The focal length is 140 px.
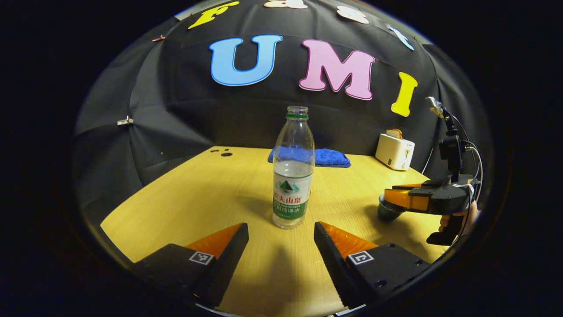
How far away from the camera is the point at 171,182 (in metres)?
0.341

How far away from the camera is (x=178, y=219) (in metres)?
0.214

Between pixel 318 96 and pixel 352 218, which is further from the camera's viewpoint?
pixel 318 96

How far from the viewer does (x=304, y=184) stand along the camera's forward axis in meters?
0.201

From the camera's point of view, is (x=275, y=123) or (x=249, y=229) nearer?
(x=249, y=229)

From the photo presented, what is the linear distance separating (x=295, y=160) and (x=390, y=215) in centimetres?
25.8

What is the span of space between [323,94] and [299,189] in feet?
1.739

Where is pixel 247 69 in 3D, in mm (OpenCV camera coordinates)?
(-156, -438, 464)

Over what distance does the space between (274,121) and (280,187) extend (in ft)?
1.567

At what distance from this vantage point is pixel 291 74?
1.608 feet

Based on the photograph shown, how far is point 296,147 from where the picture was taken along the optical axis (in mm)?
184

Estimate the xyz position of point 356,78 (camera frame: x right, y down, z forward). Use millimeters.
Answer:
(332, -433, 485)

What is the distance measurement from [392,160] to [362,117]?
289mm

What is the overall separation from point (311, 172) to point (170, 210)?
32.7 cm

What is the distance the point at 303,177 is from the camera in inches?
7.70

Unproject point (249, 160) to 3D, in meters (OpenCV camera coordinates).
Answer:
(-0.138, -0.002, 0.546)

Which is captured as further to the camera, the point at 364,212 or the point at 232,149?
the point at 232,149

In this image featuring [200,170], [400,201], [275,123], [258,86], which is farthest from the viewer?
[275,123]

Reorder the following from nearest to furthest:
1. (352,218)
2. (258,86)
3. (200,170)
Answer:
(352,218) → (200,170) → (258,86)

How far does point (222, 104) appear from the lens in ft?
1.803

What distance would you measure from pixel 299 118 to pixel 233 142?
55.9cm

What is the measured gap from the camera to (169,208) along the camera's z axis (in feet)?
0.767

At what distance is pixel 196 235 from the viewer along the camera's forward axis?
191 mm
